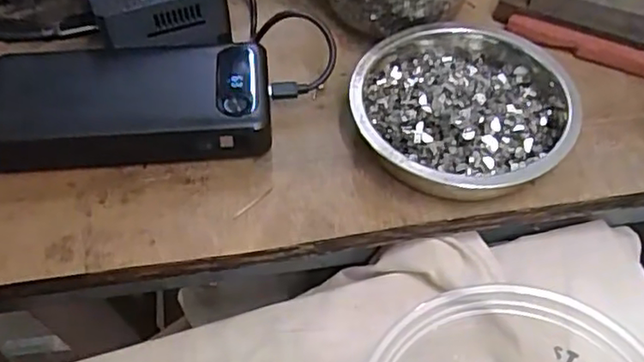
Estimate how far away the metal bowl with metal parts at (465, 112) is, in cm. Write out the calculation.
Edge pixels: (349, 109), (582, 109)
Real size ≈ 13.1 cm
Size in the image = 582 − 349 = 233 px
Focal length ≈ 620 px
Depth = focal length × real size ÷ size in the image = 620 × 13.1 ÷ 233 = 34.9 cm
